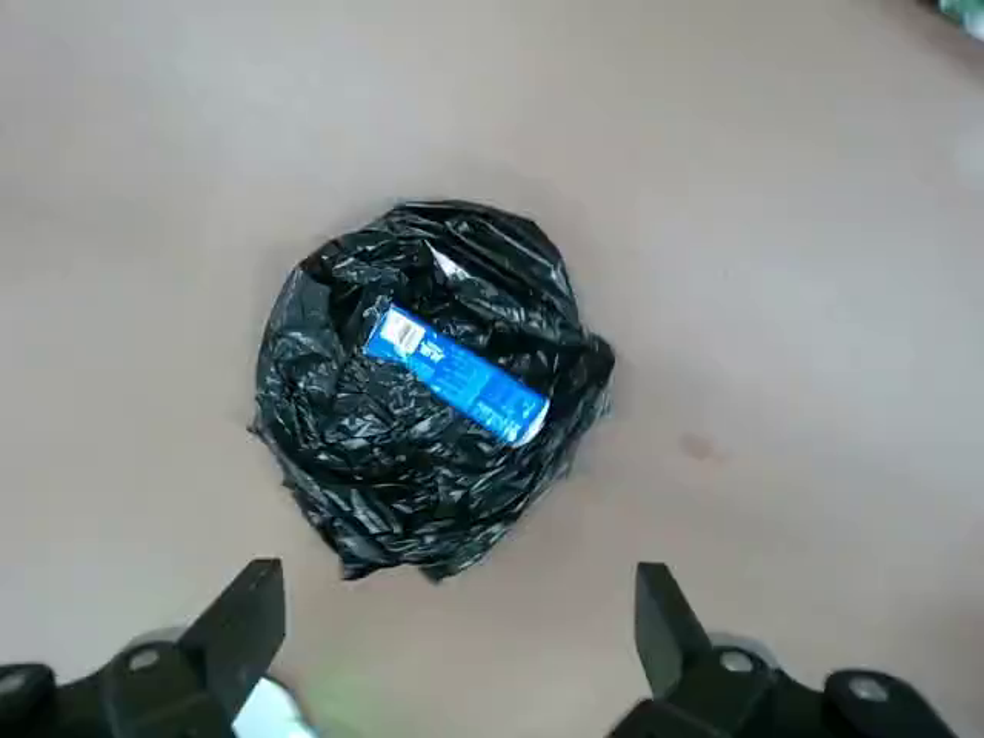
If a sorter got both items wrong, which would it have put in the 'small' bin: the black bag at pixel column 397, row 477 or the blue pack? the black bag
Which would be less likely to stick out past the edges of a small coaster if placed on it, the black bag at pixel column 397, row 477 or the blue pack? the blue pack
